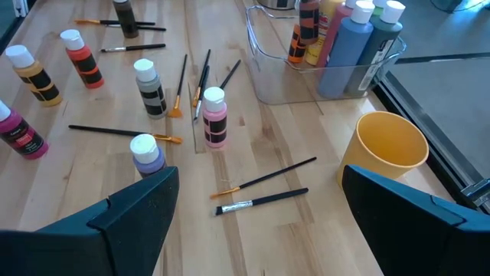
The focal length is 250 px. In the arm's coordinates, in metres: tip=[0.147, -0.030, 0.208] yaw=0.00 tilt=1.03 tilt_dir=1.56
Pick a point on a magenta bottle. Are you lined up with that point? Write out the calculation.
Magenta bottle: at (19, 135)
Going straight down, the gripper lands at: (249, 273)
Offset right in the image ≈ -0.302 m
Offset up in the image ≈ 0.146 m
Image right, in the arm's axes = (cos(yaw), sin(yaw)) = (cos(0.00), sin(0.00)) = (1.000, 0.000)
Image up, in the arm's axes = (-sin(yaw), cos(yaw)) = (0.000, 1.000)
Move = offset right × image right + offset up × image up = -0.302 × (1.000, 0.000) + 0.146 × (0.000, 1.000) = (-0.302, 0.146) m
Goal = tip + move = (0.147, -0.030) + (-0.302, 0.146) = (-0.155, 0.116) m
Distance to move = √((-0.302)² + 0.146²) = 0.335 m
Lined up (within 0.02 m)? 0.335 ≥ 0.02, so no
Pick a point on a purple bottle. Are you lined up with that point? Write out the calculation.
Purple bottle: at (148, 158)
Going straight down, the gripper lands at: (249, 273)
Offset right in the image ≈ -0.111 m
Offset up in the image ≈ 0.094 m
Image right, in the arm's axes = (cos(yaw), sin(yaw)) = (cos(0.00), sin(0.00)) = (1.000, 0.000)
Image up, in the arm's axes = (-sin(yaw), cos(yaw)) = (0.000, 1.000)
Move = offset right × image right + offset up × image up = -0.111 × (1.000, 0.000) + 0.094 × (0.000, 1.000) = (-0.111, 0.094) m
Goal = tip + move = (0.147, -0.030) + (-0.111, 0.094) = (0.036, 0.064) m
Distance to move = √((-0.111)² + 0.094²) = 0.145 m
Lined up (within 0.02 m)? 0.145 ≥ 0.02, so no
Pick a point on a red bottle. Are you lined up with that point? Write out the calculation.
Red bottle: at (79, 50)
Going straight down, the gripper lands at: (249, 273)
Offset right in the image ≈ -0.276 m
Offset up in the image ≈ 0.301 m
Image right, in the arm's axes = (cos(yaw), sin(yaw)) = (cos(0.00), sin(0.00)) = (1.000, 0.000)
Image up, in the arm's axes = (-sin(yaw), cos(yaw)) = (0.000, 1.000)
Move = offset right × image right + offset up × image up = -0.276 × (1.000, 0.000) + 0.301 × (0.000, 1.000) = (-0.276, 0.301) m
Goal = tip + move = (0.147, -0.030) + (-0.276, 0.301) = (-0.129, 0.271) m
Distance to move = √((-0.276)² + 0.301²) = 0.408 m
Lined up (within 0.02 m)? 0.408 ≥ 0.02, so no
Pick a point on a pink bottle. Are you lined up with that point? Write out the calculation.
Pink bottle: at (215, 104)
Going straight down, the gripper lands at: (249, 273)
Offset right in the image ≈ -0.045 m
Offset up in the image ≈ 0.175 m
Image right, in the arm's axes = (cos(yaw), sin(yaw)) = (cos(0.00), sin(0.00)) = (1.000, 0.000)
Image up, in the arm's axes = (-sin(yaw), cos(yaw)) = (0.000, 1.000)
Move = offset right × image right + offset up × image up = -0.045 × (1.000, 0.000) + 0.175 × (0.000, 1.000) = (-0.045, 0.175) m
Goal = tip + move = (0.147, -0.030) + (-0.045, 0.175) = (0.102, 0.145) m
Distance to move = √((-0.045)² + 0.175²) = 0.181 m
Lined up (within 0.02 m)? 0.181 ≥ 0.02, so no
